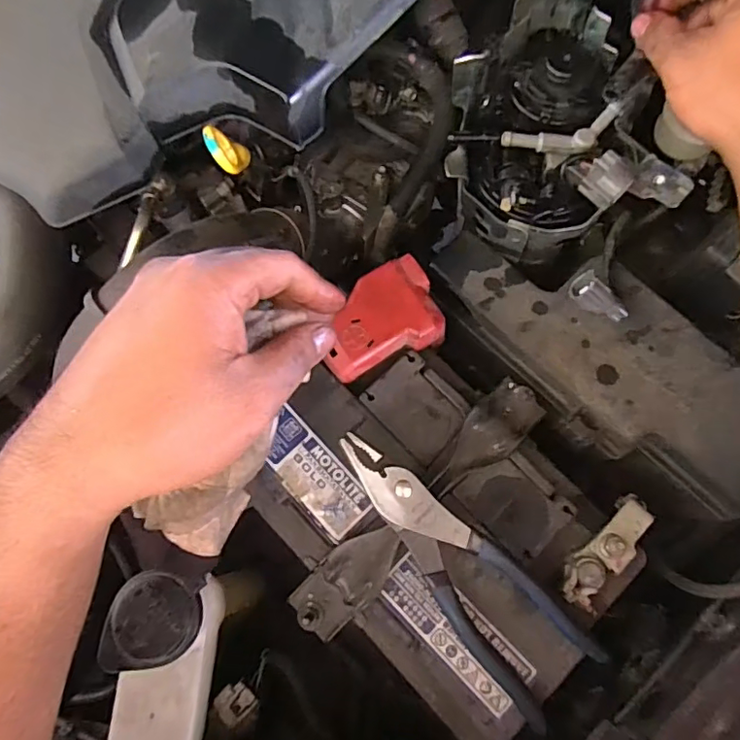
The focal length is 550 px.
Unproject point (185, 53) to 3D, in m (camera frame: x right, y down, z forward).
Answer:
(-0.118, -0.203, 0.356)

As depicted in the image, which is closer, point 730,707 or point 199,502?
point 199,502

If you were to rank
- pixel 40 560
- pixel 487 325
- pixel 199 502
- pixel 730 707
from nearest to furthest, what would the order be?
pixel 40 560
pixel 199 502
pixel 730 707
pixel 487 325

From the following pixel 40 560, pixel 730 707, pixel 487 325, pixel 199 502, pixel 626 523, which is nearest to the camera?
pixel 40 560

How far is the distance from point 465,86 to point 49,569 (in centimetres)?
36.9

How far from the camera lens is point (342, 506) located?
36.5cm

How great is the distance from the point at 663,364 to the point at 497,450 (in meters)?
0.141

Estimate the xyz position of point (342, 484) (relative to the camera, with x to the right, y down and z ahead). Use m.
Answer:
(-0.018, 0.077, 0.369)

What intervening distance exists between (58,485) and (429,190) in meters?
0.425

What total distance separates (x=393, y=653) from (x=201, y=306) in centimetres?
26.7

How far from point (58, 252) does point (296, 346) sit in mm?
263

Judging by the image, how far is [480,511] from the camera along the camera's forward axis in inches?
14.12

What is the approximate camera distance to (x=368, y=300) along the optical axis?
377mm

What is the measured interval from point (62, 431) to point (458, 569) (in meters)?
0.250

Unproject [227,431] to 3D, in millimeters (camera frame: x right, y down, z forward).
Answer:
(-53, 23, 207)

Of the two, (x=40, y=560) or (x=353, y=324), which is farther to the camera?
(x=353, y=324)

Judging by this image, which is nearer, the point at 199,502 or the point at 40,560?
the point at 40,560

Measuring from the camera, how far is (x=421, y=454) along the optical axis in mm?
369

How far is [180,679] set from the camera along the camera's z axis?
0.326m

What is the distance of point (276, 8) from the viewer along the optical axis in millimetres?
353

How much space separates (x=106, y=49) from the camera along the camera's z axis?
0.366 metres

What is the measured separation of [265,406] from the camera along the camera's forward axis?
21.7 cm

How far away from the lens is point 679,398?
0.385 meters
